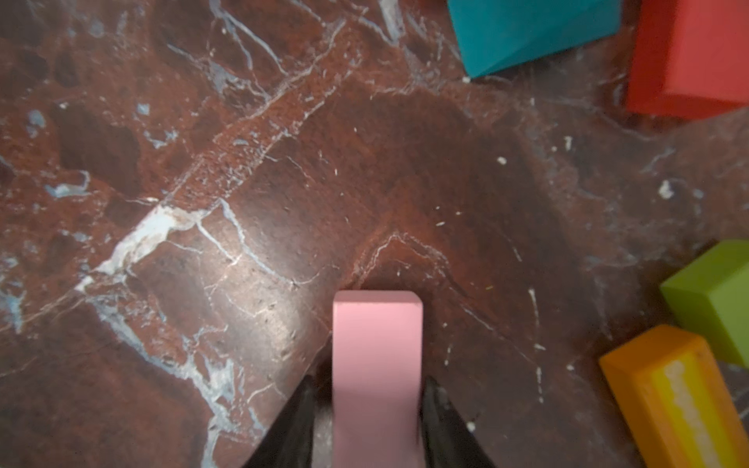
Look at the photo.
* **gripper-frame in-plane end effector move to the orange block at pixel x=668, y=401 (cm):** right 10.6 / down 0.1
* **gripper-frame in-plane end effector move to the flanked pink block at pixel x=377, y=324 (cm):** right 0.5 / up 2.5
